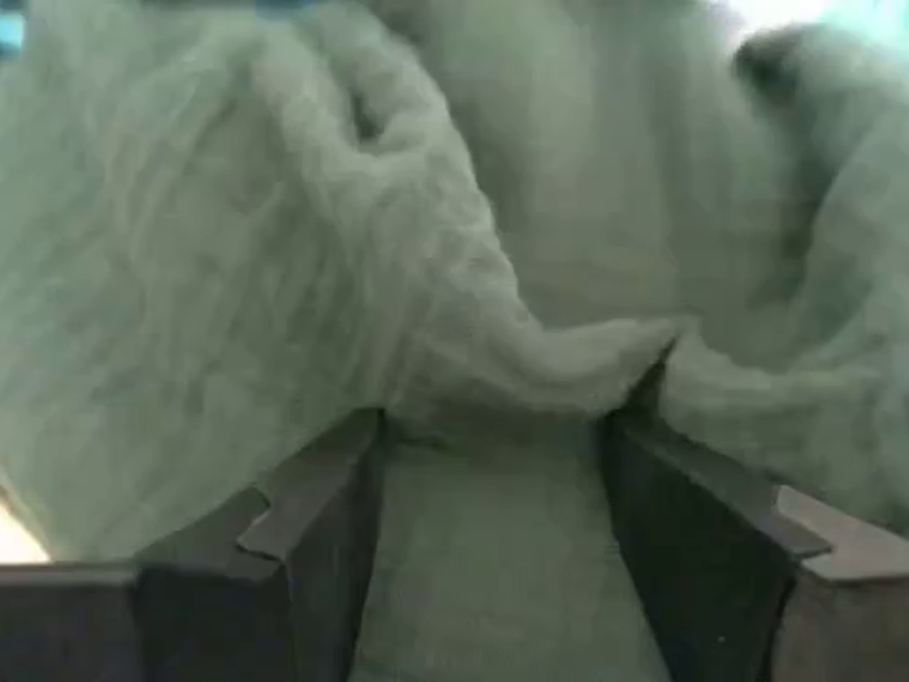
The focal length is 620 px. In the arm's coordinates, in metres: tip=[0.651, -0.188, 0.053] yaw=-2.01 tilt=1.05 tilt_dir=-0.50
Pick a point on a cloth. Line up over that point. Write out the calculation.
Cloth: at (495, 406)
Where the gripper would land: (495, 446)
Gap right in the picture ≈ -0.003 m
Gap up in the picture ≈ -0.001 m
Picture right, in the arm's axes = (cos(yaw), sin(yaw)) = (cos(-2.01), sin(-2.01)) = (-0.425, -0.905)
Picture up, in the arm's axes = (-sin(yaw), cos(yaw)) = (0.905, -0.425)
Move = gap right × picture right + gap up × picture up = -0.003 × (-0.425, -0.905) + (-0.001) × (0.905, -0.425) = (0.000, 0.003) m
New position = tip + move = (0.651, -0.188) + (0.000, 0.003) = (0.651, -0.185) m
Distance to move = √(0.000² + 0.003²) = 0.003 m
Already lined up (within 0.02 m)? 0.003 < 0.02, so yes
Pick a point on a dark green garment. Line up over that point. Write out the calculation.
Dark green garment: at (457, 228)
Where the gripper would land: (495, 446)
Gap right in the picture ≈ -0.011 m
Gap up in the picture ≈ 0.015 m
Picture right, in the arm's axes = (cos(yaw), sin(yaw)) = (cos(-2.01), sin(-2.01)) = (-0.425, -0.905)
Picture up, in the arm's axes = (-sin(yaw), cos(yaw)) = (0.905, -0.425)
Move = gap right × picture right + gap up × picture up = -0.011 × (-0.425, -0.905) + 0.015 × (0.905, -0.425) = (0.018, 0.004) m
New position = tip + move = (0.651, -0.188) + (0.018, 0.004) = (0.669, -0.184) m
Distance to move = √(0.018² + 0.004²) = 0.018 m
Already lined up (within 0.02 m)? 0.018 < 0.02, so yes
